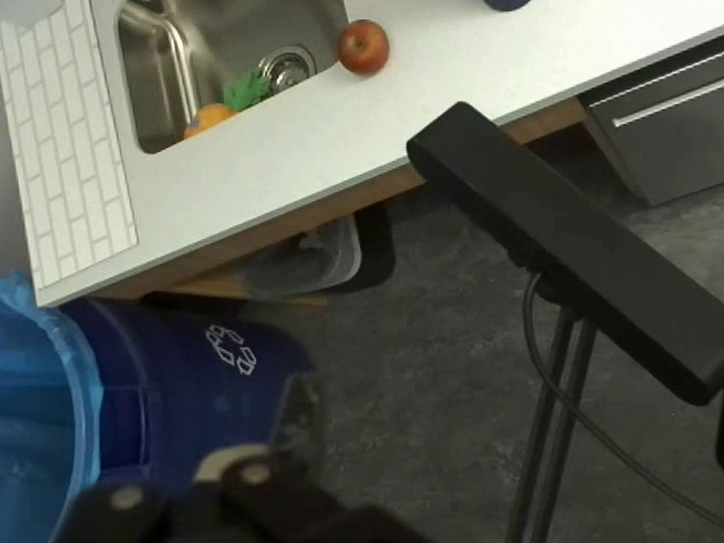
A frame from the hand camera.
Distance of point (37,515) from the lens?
The depth is 1.36 metres.
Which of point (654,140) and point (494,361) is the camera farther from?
point (494,361)
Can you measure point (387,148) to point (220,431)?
They're about 0.72 metres apart.
